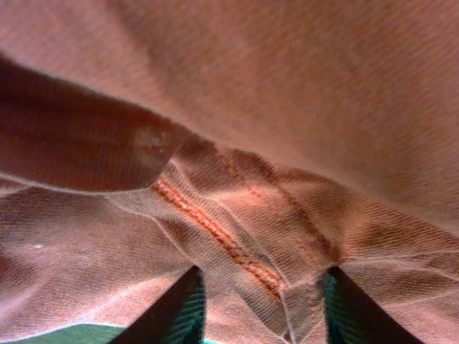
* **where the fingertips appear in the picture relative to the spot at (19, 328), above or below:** Above.
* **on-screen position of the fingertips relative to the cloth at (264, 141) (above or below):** Below.
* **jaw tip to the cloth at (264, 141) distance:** 6 cm.
